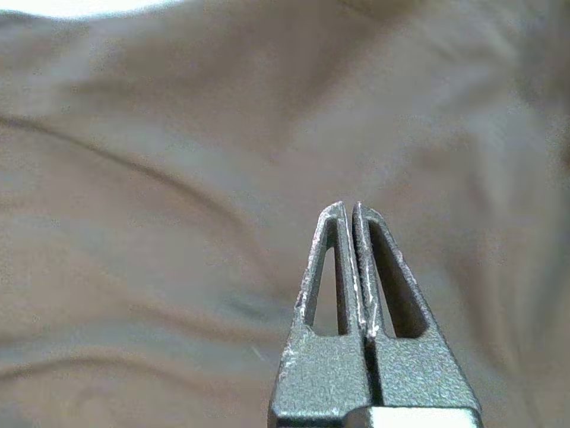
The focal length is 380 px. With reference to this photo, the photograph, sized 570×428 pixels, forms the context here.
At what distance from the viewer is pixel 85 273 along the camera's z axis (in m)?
0.211

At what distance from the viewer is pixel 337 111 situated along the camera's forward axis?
6.72 inches

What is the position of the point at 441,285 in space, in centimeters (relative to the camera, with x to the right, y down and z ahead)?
(7.0, 3.2, 16.6)

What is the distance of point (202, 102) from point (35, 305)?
0.448 feet

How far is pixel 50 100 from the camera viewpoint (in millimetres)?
209

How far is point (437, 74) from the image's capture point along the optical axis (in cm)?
16.4

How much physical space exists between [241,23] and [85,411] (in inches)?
8.30

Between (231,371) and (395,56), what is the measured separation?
0.548 ft

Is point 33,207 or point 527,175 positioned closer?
point 527,175

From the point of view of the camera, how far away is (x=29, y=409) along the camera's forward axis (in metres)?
0.212

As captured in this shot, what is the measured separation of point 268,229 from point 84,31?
5.59 inches

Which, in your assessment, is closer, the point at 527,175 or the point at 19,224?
the point at 527,175

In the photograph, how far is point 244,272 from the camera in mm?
189

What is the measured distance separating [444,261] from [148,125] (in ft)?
0.511

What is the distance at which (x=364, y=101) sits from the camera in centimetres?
17.1

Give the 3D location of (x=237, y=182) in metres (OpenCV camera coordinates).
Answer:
(-0.022, -0.015, 0.182)

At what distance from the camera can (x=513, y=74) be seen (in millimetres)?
156

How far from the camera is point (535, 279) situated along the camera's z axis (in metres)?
0.147

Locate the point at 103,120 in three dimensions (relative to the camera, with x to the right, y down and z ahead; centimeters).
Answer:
(-9.2, -4.7, 20.2)

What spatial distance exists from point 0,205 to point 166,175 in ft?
0.334
